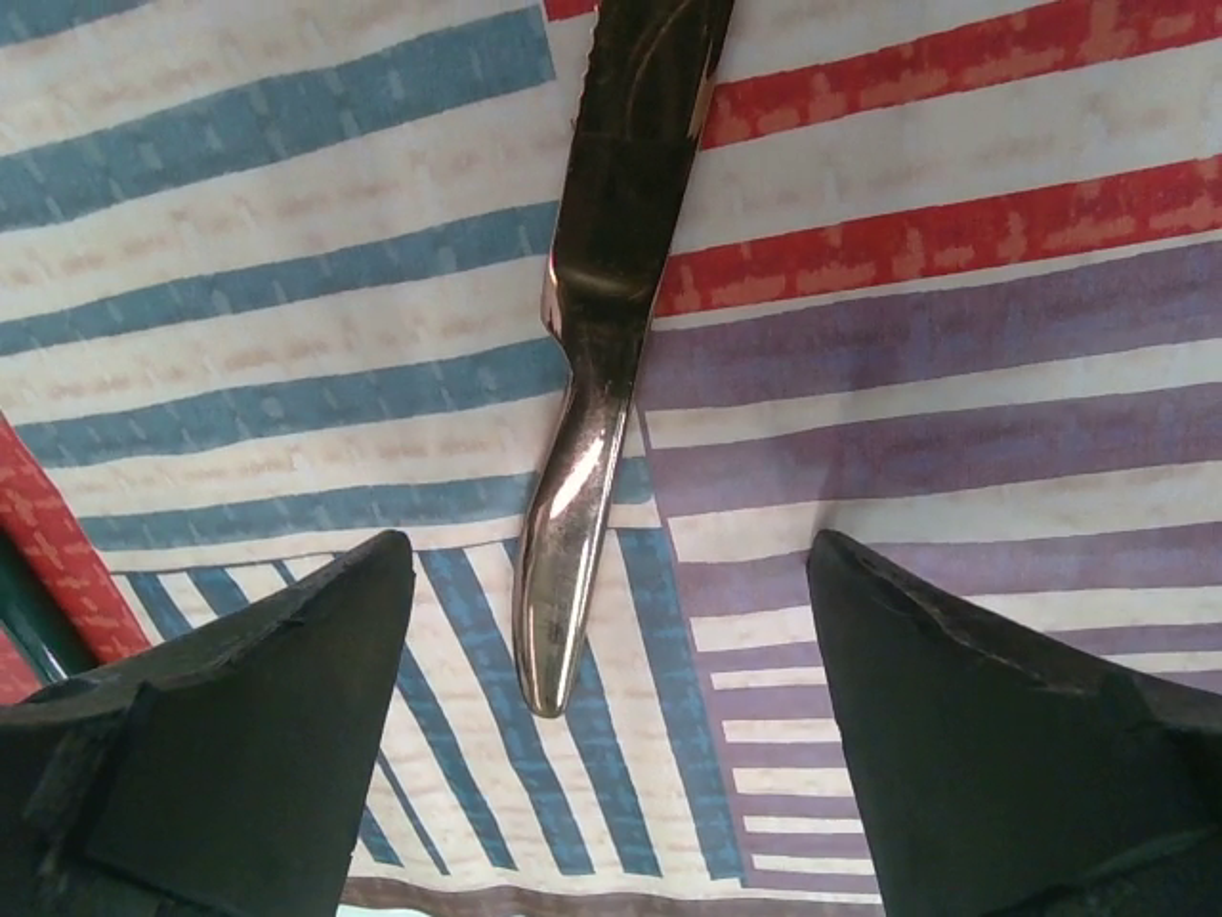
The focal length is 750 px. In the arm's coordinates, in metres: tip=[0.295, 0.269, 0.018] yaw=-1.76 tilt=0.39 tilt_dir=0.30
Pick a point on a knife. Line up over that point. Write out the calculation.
Knife: at (655, 52)
Going straight down, the gripper lands at: (614, 521)
Error right in the image ≈ 0.007 m
Error up in the image ≈ 0.086 m
Image right, in the arm's axes = (cos(yaw), sin(yaw)) = (cos(-1.76), sin(-1.76)) = (-0.188, -0.982)
Image up, in the arm's axes = (-sin(yaw), cos(yaw)) = (0.982, -0.188)
Move = error right * image right + error up * image up = 0.007 * (-0.188, -0.982) + 0.086 * (0.982, -0.188) = (0.083, -0.023) m
Target = tip + move = (0.295, 0.269) + (0.083, -0.023) = (0.378, 0.246) m
Length of the move = sqrt(0.083^2 + (-0.023)^2) = 0.086 m
Lined up before moving (within 0.02 m)? 0.086 >= 0.02, so no
